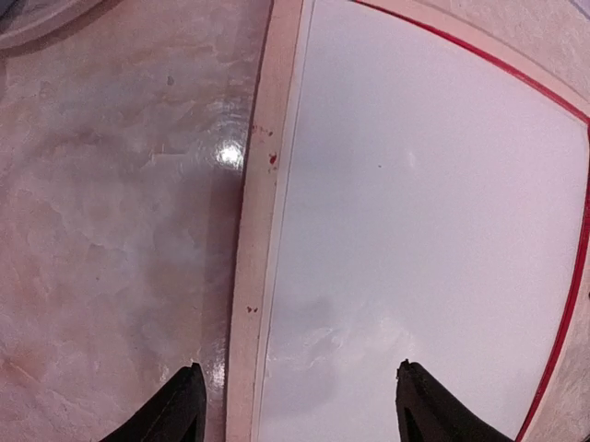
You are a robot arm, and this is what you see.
Of the spot at pixel x=446, y=97 and the spot at pixel x=293, y=16, which one is farther from the camera?
[A] the spot at pixel x=446, y=97
[B] the spot at pixel x=293, y=16
Answer: [A]
distance from camera to the spot at pixel x=253, y=255?
[A] 92 millimetres
[B] 48 millimetres
[C] 25 millimetres
[D] 177 millimetres
Answer: [D]
Tell me the distance from the viewpoint to the spot at pixel x=369, y=75.
[A] 40 millimetres
[B] 180 millimetres
[C] 85 millimetres
[D] 19 millimetres
Answer: [B]
In terms of depth, which comes first from the camera: the spot at pixel x=490, y=176 or the spot at pixel x=260, y=213?
[A] the spot at pixel x=260, y=213
[B] the spot at pixel x=490, y=176
Answer: [A]
